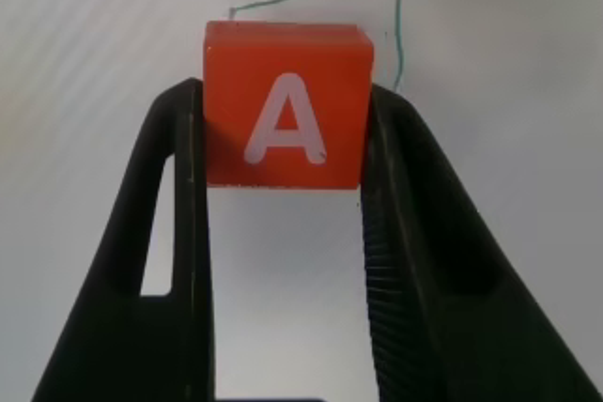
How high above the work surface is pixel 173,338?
Around 9.1 cm

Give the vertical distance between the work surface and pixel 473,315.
Around 8.8 cm

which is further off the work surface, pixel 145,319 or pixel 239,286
Pixel 145,319

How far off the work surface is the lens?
Around 15.1 cm

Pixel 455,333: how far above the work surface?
Around 9.1 cm

